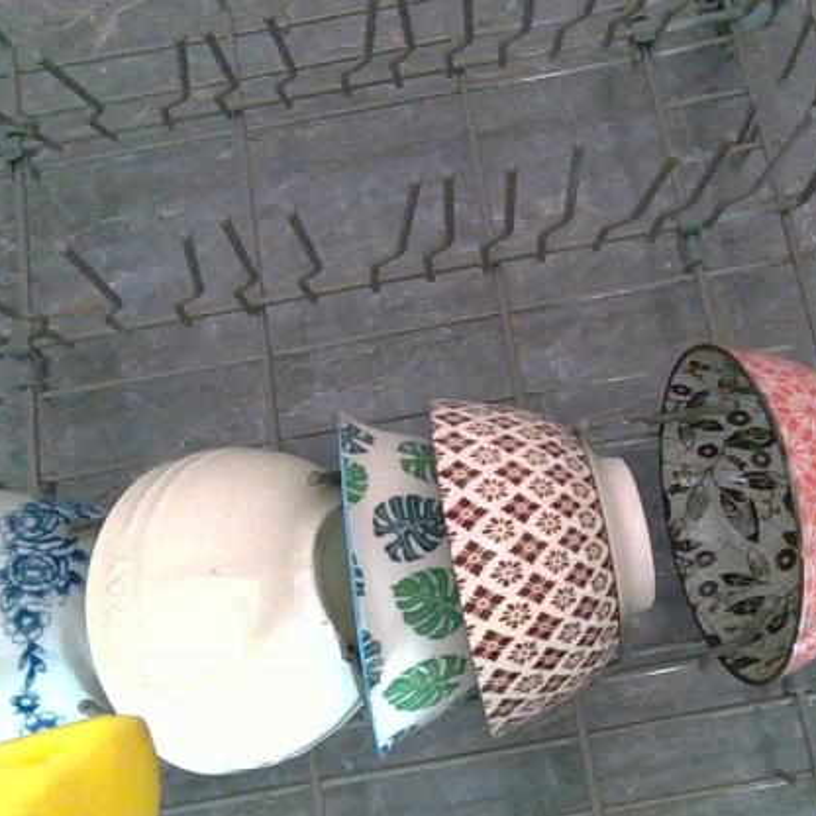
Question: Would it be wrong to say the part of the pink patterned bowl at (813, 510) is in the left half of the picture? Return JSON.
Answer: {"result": "yes"}

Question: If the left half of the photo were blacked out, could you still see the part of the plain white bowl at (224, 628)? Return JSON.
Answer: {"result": "no"}

